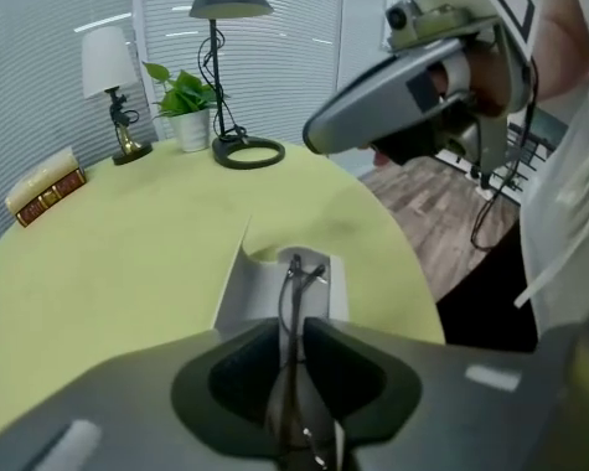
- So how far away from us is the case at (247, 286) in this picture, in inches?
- 6 in
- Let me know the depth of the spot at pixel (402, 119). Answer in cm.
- 8 cm
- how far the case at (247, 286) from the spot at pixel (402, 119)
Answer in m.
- 0.16 m
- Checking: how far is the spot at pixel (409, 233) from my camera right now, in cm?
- 125 cm
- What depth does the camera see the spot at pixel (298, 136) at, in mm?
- 1030 mm
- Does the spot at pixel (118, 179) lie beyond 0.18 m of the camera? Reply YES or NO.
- YES
